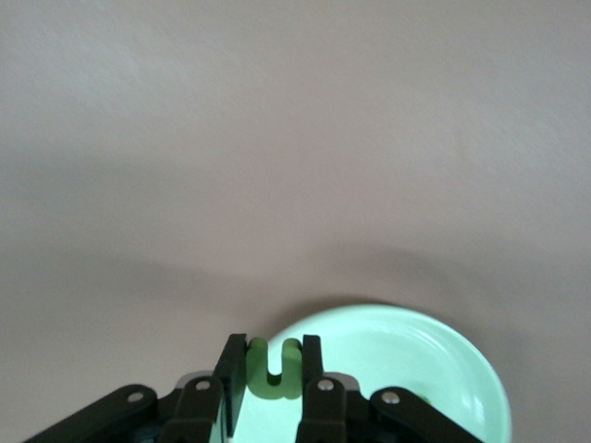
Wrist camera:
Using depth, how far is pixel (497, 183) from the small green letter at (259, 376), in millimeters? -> Approx. 211 millimeters
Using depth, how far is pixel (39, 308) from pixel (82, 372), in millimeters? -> Approx. 60 millimeters
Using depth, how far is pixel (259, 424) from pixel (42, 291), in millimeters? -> Approx. 193 millimeters
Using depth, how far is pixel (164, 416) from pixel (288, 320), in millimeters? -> Approx. 176 millimeters
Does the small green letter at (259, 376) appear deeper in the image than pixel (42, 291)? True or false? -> False
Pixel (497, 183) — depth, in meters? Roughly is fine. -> Approx. 0.26 meters
